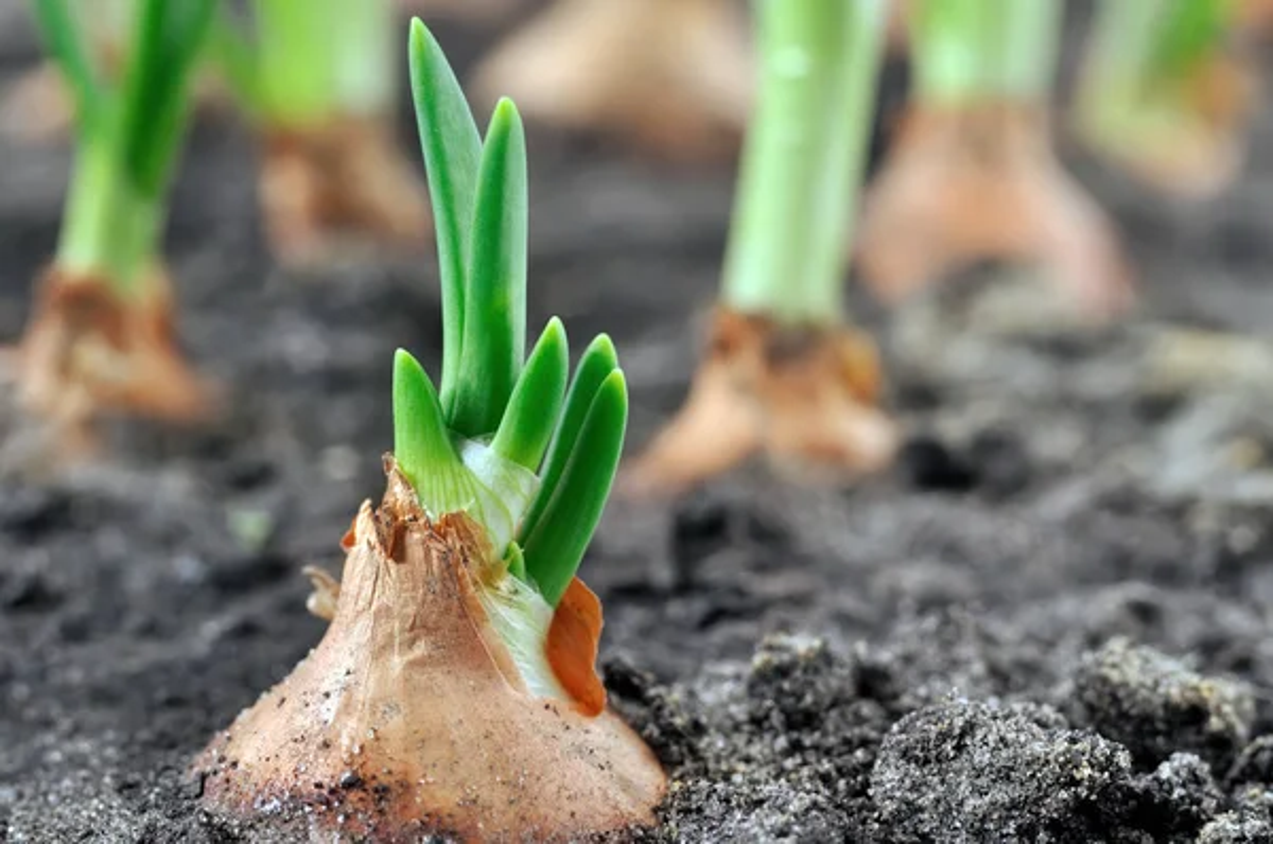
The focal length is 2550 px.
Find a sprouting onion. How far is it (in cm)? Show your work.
Position in the image: (463, 569)
Edge pixels: (425, 836), (514, 111)
Size in the image = sqrt((514 - 425)^2 + (836 - 111)^2) = 730 px
True size: about 8.9 cm
Depth = focal length * true size / size in the image = 2550 * 8.9 / 730 = 31.1 cm
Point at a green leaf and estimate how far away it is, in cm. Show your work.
Position in the image: (448, 181)
Edge pixels: (419, 20), (448, 406)
Size in the image = sqrt((448 - 419)^2 + (406 - 20)^2) = 387 px
True size: about 4.7 cm
Depth = focal length * true size / size in the image = 2550 * 4.7 / 387 = 31.0 cm
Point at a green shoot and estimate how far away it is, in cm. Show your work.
Position in the image: (484, 365)
Edge pixels: (414, 22), (542, 671)
Size in the image = sqrt((542 - 414)^2 + (671 - 22)^2) = 662 px
True size: about 8.1 cm
Depth = focal length * true size / size in the image = 2550 * 8.1 / 662 = 31.2 cm
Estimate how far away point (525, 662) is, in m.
0.316
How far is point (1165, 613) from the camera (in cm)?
40.2
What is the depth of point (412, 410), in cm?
30.7
